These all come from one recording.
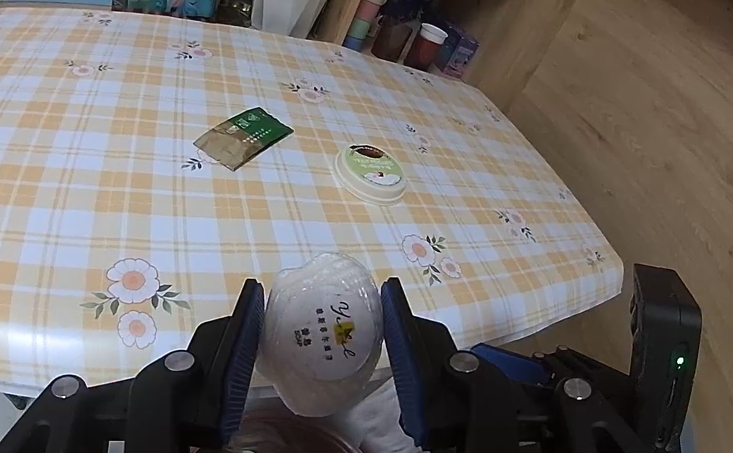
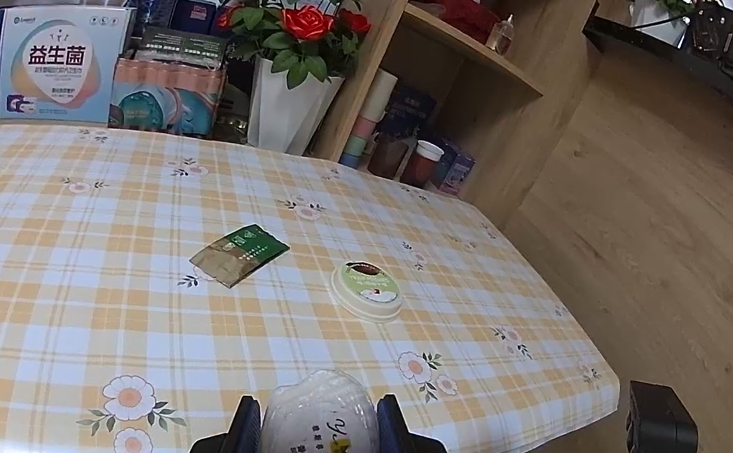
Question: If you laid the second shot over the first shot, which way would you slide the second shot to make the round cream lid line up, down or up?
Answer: up

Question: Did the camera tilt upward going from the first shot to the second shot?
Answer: yes

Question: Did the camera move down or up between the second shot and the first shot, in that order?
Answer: down

